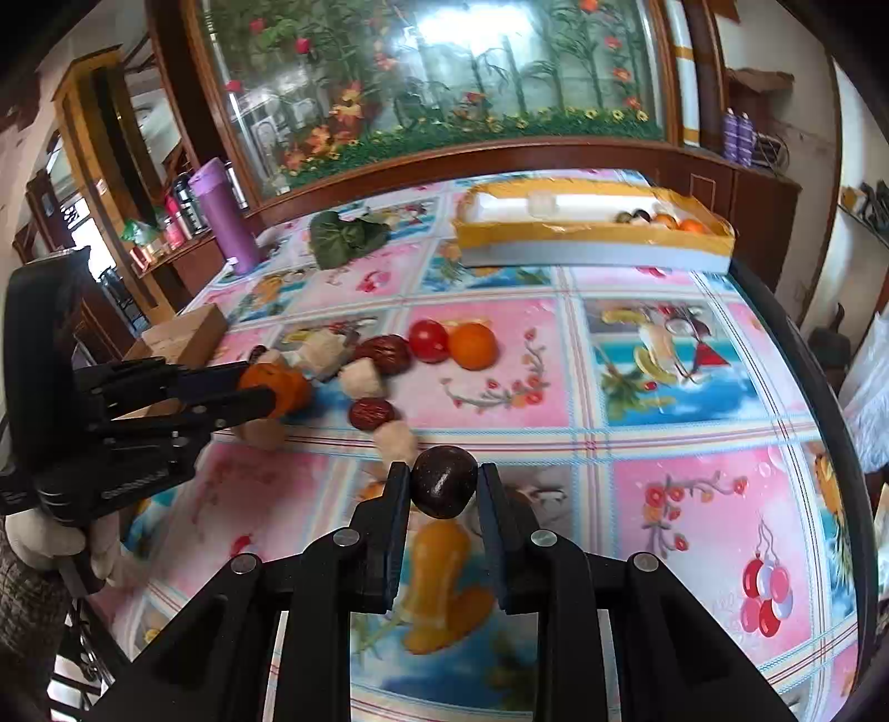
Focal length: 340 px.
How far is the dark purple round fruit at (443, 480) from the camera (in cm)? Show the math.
Real size ≈ 2.6 cm
Endpoints: (443, 445), (443, 518)
Apparent size = 518 − 445 = 73 px
Depth = focal length × real size / apparent size = 340 × 2.6 / 73 = 12.1 cm
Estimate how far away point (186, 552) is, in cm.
17.0
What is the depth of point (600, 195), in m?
0.375
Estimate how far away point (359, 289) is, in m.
0.347
